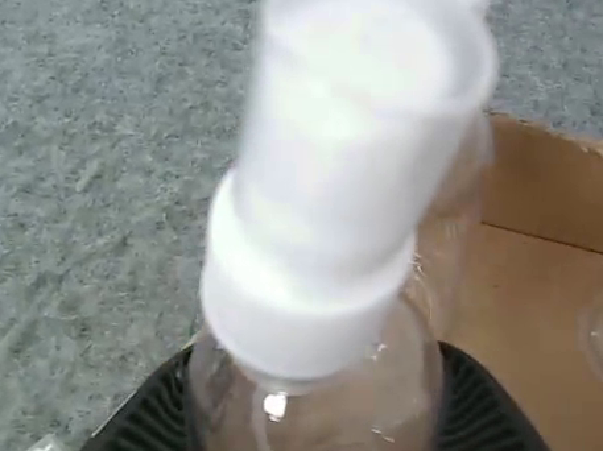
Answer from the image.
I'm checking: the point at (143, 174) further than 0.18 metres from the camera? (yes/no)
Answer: Yes
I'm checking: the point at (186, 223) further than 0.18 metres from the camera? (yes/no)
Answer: Yes
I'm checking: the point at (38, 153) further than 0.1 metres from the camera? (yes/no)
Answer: Yes
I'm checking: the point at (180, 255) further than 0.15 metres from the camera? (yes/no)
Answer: Yes
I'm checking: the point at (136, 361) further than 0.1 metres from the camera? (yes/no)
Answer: Yes
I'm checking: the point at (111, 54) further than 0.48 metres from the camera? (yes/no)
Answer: No
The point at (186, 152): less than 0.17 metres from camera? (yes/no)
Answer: No
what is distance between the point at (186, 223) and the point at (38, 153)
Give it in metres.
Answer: 0.072 metres
